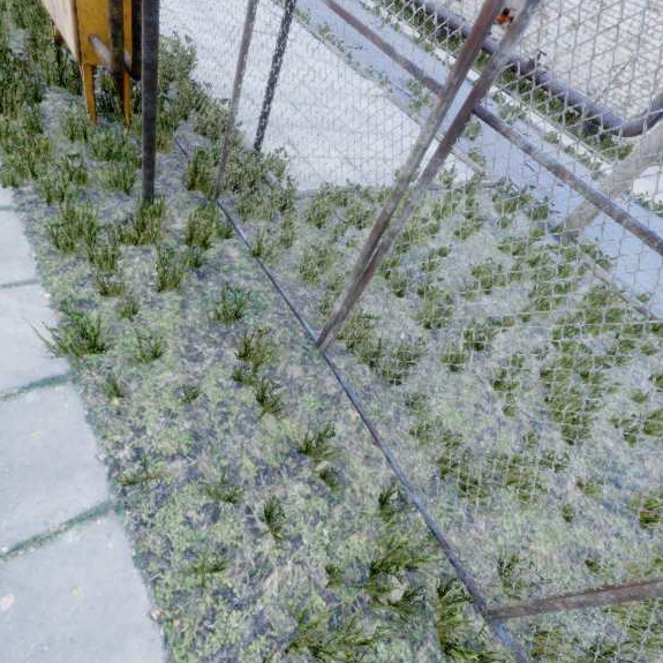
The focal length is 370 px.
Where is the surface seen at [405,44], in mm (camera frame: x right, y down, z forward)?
(3480, -13629, 17079)

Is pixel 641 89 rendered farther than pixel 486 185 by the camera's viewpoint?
Yes

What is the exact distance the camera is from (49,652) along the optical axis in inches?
74.8

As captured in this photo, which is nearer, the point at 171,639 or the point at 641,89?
the point at 171,639

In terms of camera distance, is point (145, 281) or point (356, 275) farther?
point (145, 281)

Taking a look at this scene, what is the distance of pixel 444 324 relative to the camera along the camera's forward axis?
4.78 m

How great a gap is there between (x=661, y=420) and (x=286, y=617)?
5238 millimetres

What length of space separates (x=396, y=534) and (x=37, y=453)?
8.03 feet

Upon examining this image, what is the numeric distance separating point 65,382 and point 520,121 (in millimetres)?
18460

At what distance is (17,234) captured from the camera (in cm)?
327

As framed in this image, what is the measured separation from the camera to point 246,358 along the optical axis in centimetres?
331

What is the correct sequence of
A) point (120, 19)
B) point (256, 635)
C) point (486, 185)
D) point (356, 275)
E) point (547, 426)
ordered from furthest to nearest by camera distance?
point (486, 185) > point (547, 426) > point (120, 19) > point (356, 275) > point (256, 635)

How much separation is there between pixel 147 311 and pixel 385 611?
2.98m

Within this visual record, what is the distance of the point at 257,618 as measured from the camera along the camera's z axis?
2.29 m

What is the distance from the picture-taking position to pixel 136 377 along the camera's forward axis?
2.90 m

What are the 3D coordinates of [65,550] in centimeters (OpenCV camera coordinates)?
(-154, 126, 215)

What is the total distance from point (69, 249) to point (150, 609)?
2952 mm

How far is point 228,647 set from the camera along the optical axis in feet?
7.11

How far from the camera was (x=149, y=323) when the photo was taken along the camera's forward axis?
3223 mm

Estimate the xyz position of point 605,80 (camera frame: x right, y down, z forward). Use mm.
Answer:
(15457, -14211, 20571)

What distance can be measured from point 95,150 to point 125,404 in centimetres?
326

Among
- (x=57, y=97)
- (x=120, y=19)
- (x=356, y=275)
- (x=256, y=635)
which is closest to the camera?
(x=256, y=635)

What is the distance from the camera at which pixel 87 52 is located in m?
4.00
